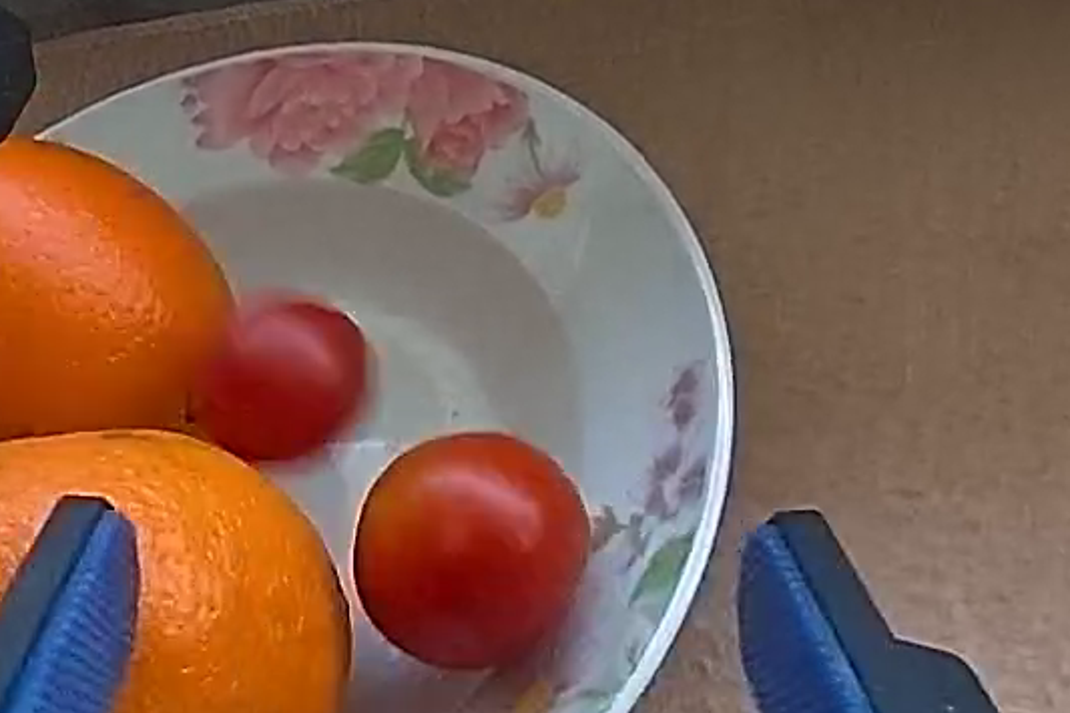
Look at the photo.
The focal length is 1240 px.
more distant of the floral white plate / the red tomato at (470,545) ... floral white plate
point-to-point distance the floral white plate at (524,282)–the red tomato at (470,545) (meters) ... 0.07
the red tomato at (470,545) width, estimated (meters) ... 0.03
